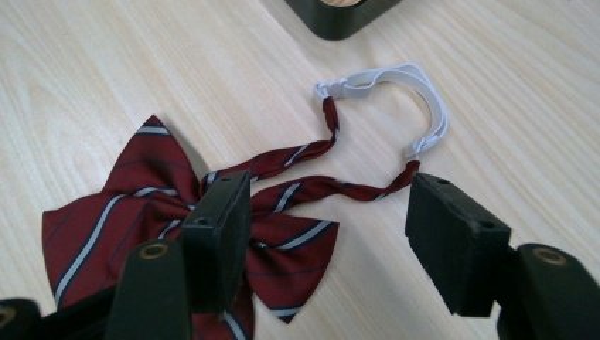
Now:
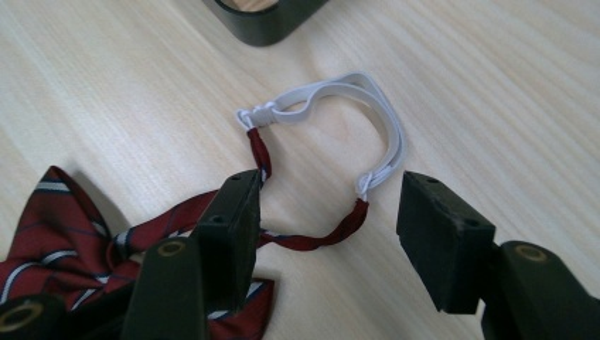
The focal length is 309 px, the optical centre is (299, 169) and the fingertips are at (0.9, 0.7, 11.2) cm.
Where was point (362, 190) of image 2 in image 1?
[415, 151]
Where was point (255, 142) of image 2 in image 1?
[330, 107]
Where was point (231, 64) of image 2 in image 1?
[306, 51]
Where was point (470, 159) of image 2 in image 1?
[495, 139]
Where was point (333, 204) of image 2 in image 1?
[385, 166]
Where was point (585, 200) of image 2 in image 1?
[585, 178]
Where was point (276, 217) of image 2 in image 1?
[339, 173]
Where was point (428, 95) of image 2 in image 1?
[462, 88]
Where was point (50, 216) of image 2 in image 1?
[147, 155]
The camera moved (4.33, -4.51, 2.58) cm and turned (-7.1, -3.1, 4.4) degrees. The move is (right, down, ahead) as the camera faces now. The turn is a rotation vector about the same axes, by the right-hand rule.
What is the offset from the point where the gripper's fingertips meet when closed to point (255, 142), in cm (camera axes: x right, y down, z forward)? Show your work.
Match in image 1: (330, 107)
Lens distortion: small
With the camera's turn undone = (330, 107) rotated by (7.1, 3.1, -4.4) degrees = (342, 62)
Parallax in x = 342 - 255 = 87 px
Pixels from centre = 342 - 299 = 43 px
Depth = (focal length · move right - pixels from centre · move ahead) / parallax = (309 · 4.33 - 43 · 2.58) / 87 = (1337.97 - 110.94) / 87 = 1227.03 / 87 = 14.1 cm
Right of the camera = (x - centre x) · depth / focal length = (255 - 299) · 14.1 / 309 = -2.0 cm
Down from the camera = (y - centre y) · depth / focal length = (142 - 169) · 14.1 / 309 = -1.2 cm
Offset = (right, down, depth) - fingertips = (-2.0, -1.2, 14.1) - (0.9, 0.7, 11.2) = (-2.9, -1.9, 2.9) cm
Between the fingers? no
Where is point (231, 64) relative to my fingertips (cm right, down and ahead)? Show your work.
Match in image 1: (306, 51)
Lens distortion: small
With the camera's turn undone = (306, 51) rotated by (7.1, 3.1, -4.4) degrees = (312, 4)
Parallax in x = 312 - 231 = 81 px
Pixels from centre = 312 - 299 = 13 px
Depth = (focal length · move right - pixels from centre · move ahead) / parallax = (309 · 4.33 - 13 · 2.58) / 81 = (1337.97 - 33.54) / 81 = 1304.43 / 81 = 16.1 cm
Right of the camera = (x - centre x) · depth / focal length = (231 - 299) · 16.1 / 309 = -3.5 cm
Down from the camera = (y - centre y) · depth / focal length = (64 - 169) · 16.1 / 309 = -5.5 cm
Offset = (right, down, depth) - fingertips = (-3.5, -5.5, 16.1) - (0.9, 0.7, 11.2) = (-4.4, -6.2, 4.9) cm
Between the fingers? no
